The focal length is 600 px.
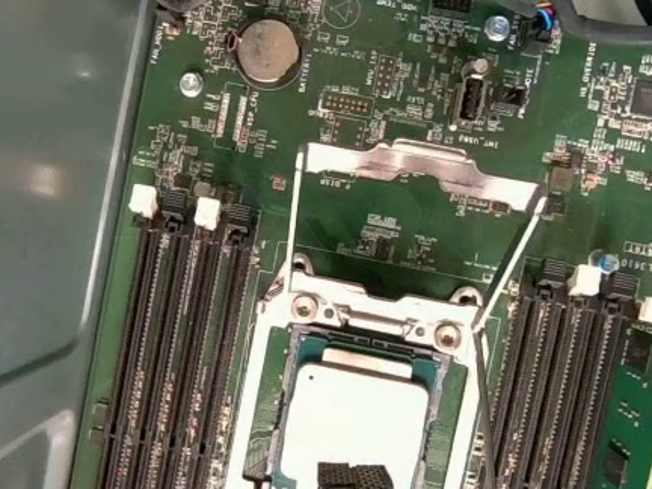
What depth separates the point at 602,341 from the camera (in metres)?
0.191

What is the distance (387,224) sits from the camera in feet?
0.639

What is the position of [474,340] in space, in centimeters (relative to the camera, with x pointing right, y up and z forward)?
(4.6, -3.0, 18.9)

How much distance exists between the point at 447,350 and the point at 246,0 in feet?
0.428

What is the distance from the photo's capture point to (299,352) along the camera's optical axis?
19.3 cm

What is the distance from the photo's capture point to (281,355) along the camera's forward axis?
19.7 centimetres

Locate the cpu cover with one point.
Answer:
(436, 163)

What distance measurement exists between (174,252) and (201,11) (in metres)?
0.080

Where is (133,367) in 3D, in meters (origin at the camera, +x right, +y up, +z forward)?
(-0.064, -0.041, 0.195)

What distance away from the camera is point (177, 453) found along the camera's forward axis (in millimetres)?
196

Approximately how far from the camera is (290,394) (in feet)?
0.639

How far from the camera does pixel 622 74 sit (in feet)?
0.625

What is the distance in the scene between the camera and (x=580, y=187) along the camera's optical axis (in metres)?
0.193

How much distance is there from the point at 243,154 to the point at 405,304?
0.071 meters

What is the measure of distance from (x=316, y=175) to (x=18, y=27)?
0.097m
